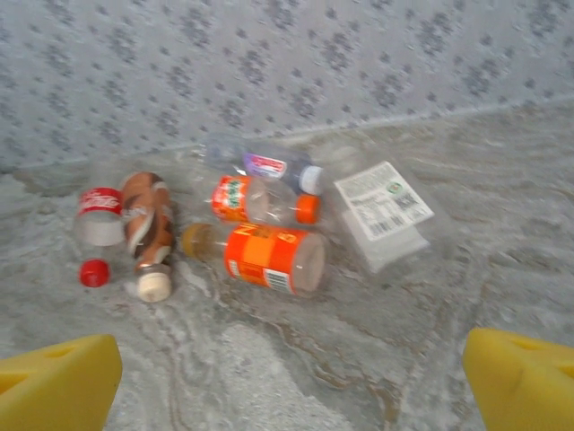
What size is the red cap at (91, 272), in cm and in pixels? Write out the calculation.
Real span: about 2.9 cm
Edge pixels: (79, 272), (108, 272)
Apparent span = 108 - 79 = 29 px
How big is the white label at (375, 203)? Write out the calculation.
Real span: about 6.0 cm
Edge pixels: (353, 216), (408, 185)
Apparent span = sqrt((408 - 353)^2 + (216 - 185)^2) = 63 px
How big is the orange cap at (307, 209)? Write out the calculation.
Real span: about 2.9 cm
Edge pixels: (306, 222), (309, 195)
Apparent span = sqrt((309 - 306)^2 + (222 - 195)^2) = 27 px
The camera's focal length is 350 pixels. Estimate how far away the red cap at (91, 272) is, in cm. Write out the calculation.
Distance from the camera = focal length * real span / apparent span = 350 * 2.9 / 29 = 35.0 cm
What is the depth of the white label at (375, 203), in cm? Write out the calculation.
Distance from the camera = focal length * real span / apparent span = 350 * 6.0 / 63 = 33.3 cm
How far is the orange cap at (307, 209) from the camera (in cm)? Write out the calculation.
Distance from the camera = focal length * real span / apparent span = 350 * 2.9 / 27 = 37.6 cm
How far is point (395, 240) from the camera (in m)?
0.291
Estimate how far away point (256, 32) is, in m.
0.442
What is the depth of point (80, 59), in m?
0.509
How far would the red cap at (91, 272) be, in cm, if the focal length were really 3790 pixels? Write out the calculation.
Distance from the camera = focal length * real span / apparent span = 3790 * 2.9 / 29 = 379.0 cm
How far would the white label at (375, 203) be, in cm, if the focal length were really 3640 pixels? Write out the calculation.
Distance from the camera = focal length * real span / apparent span = 3640 * 6.0 / 63 = 346.7 cm
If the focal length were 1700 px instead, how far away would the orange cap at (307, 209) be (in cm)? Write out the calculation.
Distance from the camera = focal length * real span / apparent span = 1700 * 2.9 / 27 = 182.6 cm
